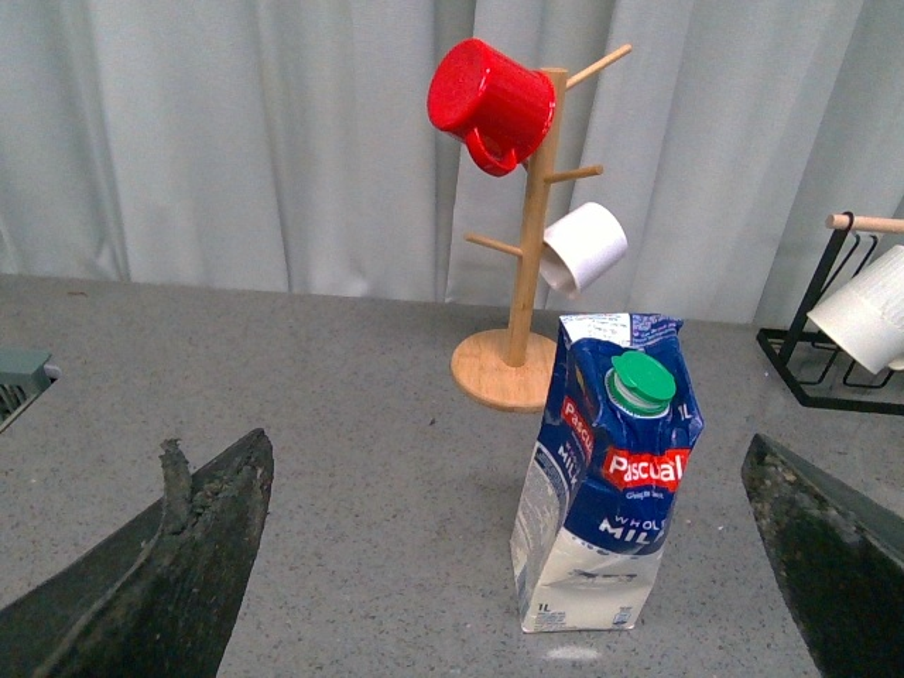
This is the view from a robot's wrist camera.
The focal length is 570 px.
Input: If horizontal pixel positions are counted from the image's left edge, is the cup's value smaller or larger than the gripper's?
[A] smaller
[B] larger
Output: [B]
Input: If a loop walks image rows from top to bottom, which of the red mug or the cup does it hit first?
[A] the cup
[B] the red mug
Output: [B]
Input: As the wrist camera sees it, which direction, left or right, brings the gripper toward contact with the cup?
[A] right
[B] left
Output: [A]
Input: Using top-left origin pixel coordinates, which of the cup or the red mug has the maximum vertical coordinate?
[A] the cup
[B] the red mug
Output: [A]
